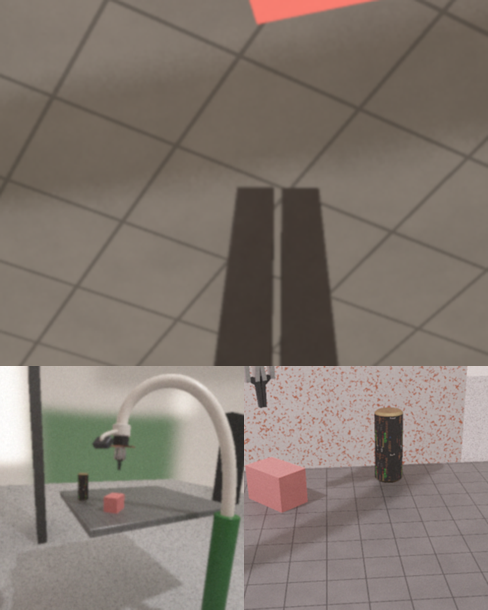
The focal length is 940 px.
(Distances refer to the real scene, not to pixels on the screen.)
Operator: How far is pixel x=214, y=144 located from pixel x=146, y=344? Round it.
Robot: 5 in
Operator: Pixel x=146, y=344 vs pixel x=170, y=32: is the first one nearer the camera? (yes/no)
Robot: no
Operator: Measure how far pixel x=396, y=114 and pixel x=170, y=32 are from each other. Round it.
Robot: 4 in
Operator: From the camera, how far is pixel x=202, y=348? Round it.
Robot: 18 in
